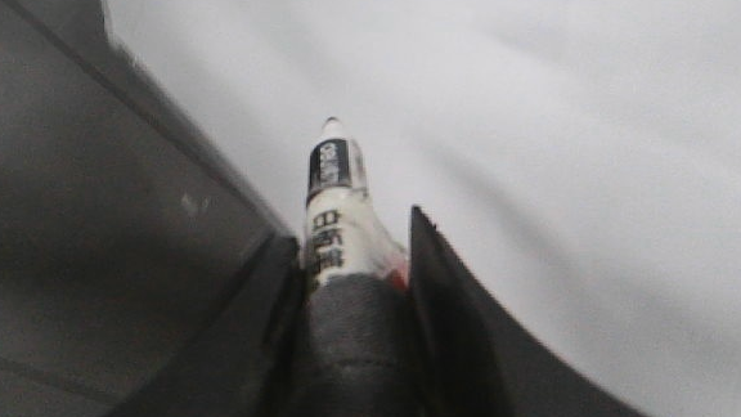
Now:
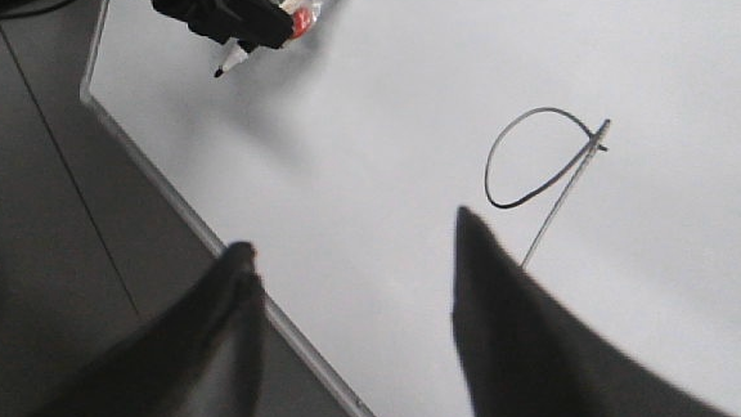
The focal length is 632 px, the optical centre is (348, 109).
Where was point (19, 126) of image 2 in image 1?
[69, 86]
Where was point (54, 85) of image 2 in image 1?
[85, 36]
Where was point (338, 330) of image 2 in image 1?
hidden
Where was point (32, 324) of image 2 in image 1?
[167, 252]
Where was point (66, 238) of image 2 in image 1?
[164, 173]
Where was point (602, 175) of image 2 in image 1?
[644, 89]
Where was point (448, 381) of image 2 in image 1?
hidden
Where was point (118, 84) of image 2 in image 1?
[127, 25]
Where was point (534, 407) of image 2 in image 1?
on the gripper
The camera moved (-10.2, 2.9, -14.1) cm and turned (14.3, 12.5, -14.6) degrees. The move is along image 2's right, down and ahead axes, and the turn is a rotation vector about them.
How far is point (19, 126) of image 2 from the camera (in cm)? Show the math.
Same point in image 1: (69, 86)
Lens distortion: small
Without the rotation = (69, 86) rotated by (-14.3, -12.5, 14.6) degrees = (-123, 152)
Shift in x = -123 − 19 = -142 px
Pixels from centre = -123 − 348 = -471 px
Depth = (focal length × move right − pixels from centre × move ahead) / shift = (632 × (-10.2) − (-471) × (-14.1)) / (-142) = (-6446.4 − 6641.1) / (-142) = -13087.5 / (-142) = 92.2 cm
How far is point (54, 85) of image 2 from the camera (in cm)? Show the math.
Same point in image 1: (85, 36)
Lens distortion: small
Without the rotation = (85, 36) rotated by (-14.3, -12.5, 14.6) degrees = (-80, 104)
Shift in x = -80 − 54 = -134 px
Pixels from centre = -80 − 348 = -428 px
Depth = (focal length × move right − pixels from centre × move ahead) / shift = (632 × (-10.2) − (-428) × (-14.1)) / (-134) = (-6446.4 − 6034.8) / (-134) = -12481.2 / (-134) = 93.1 cm
